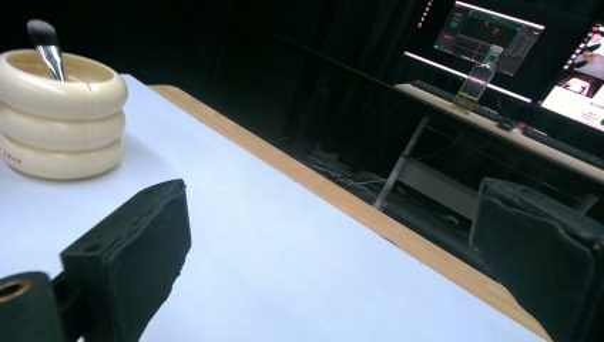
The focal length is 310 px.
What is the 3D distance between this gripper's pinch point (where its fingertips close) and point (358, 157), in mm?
2109

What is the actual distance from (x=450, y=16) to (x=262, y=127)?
105.5 cm

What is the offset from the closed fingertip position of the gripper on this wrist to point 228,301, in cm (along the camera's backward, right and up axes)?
(-14.2, -6.9, -10.1)

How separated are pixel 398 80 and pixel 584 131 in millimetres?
953

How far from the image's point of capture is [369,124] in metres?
2.071

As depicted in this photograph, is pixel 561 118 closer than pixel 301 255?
No

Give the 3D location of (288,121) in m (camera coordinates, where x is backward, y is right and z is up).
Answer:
(-1.668, -0.070, 0.263)

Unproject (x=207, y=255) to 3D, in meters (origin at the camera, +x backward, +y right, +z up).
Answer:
(-0.287, -0.087, -0.079)

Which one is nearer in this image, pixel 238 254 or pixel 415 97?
pixel 238 254

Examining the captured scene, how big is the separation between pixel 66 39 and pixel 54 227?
1.013 metres

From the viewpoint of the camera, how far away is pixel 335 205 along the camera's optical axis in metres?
0.474

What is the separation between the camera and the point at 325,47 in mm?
1453

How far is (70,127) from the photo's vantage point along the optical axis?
10.95 inches

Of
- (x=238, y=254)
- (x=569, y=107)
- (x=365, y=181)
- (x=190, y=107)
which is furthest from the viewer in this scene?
(x=365, y=181)

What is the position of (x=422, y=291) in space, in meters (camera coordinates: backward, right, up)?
(-0.344, 0.135, -0.134)

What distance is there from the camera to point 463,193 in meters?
1.616

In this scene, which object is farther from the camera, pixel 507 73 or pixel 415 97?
pixel 507 73

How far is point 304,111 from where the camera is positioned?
160.7cm

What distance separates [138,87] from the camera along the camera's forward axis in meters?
0.560

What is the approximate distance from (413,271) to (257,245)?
190 mm

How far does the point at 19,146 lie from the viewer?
27.7cm

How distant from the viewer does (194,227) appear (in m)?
0.312

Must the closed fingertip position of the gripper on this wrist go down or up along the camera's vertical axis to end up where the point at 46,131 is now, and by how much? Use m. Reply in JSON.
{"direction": "up", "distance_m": 0.041}

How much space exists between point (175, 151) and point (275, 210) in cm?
16.1

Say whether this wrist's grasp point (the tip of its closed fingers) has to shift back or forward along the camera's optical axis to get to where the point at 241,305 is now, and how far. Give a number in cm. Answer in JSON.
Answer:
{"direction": "forward", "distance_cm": 14.3}

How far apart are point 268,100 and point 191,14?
21.04 inches

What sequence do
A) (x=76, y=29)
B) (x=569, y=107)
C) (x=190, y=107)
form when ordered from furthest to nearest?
(x=569, y=107)
(x=76, y=29)
(x=190, y=107)
